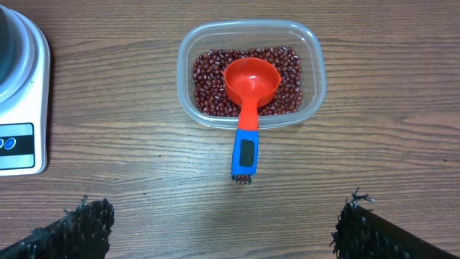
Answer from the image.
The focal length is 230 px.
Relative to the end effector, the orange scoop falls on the right.
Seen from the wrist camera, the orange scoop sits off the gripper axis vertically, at 0.5cm up.
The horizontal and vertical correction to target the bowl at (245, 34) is 1.8cm right and 5.8cm up.
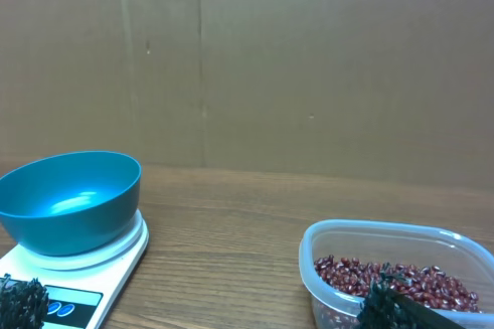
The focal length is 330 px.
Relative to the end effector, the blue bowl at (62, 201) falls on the left.
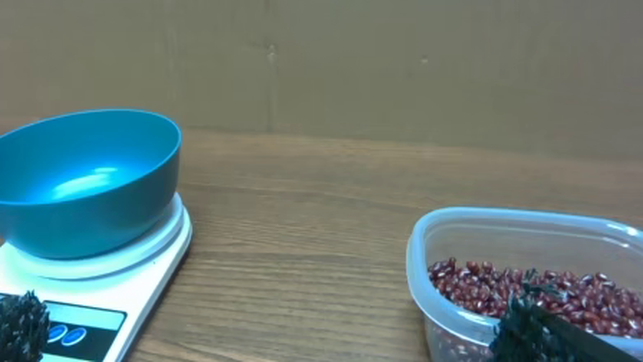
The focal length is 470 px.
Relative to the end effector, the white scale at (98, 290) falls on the left.
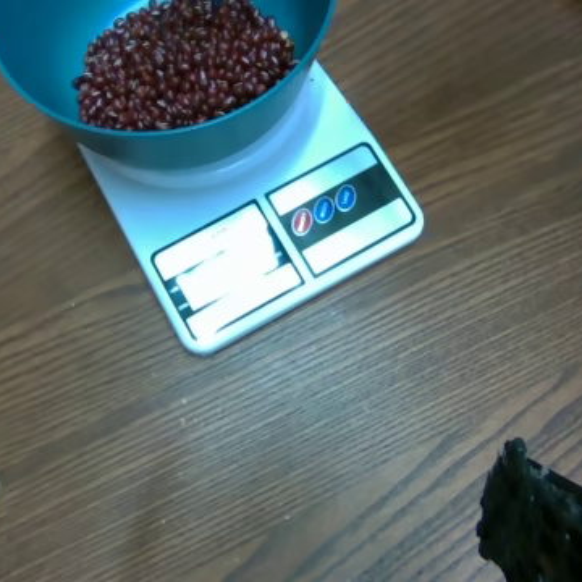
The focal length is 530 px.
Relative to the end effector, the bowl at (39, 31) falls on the left.
